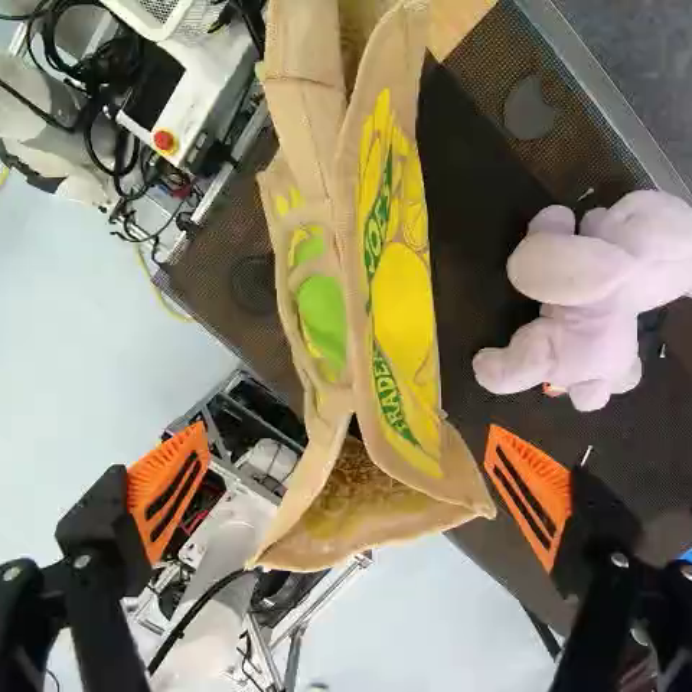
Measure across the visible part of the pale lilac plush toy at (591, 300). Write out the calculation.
Real size ≈ 17.8 cm
Edge pixels: (521, 242), (636, 337)
Size in the image = √((636 - 521)² + (337 - 242)²) = 149 px
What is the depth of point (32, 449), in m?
1.342
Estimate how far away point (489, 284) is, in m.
0.532
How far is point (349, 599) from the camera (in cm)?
154.1
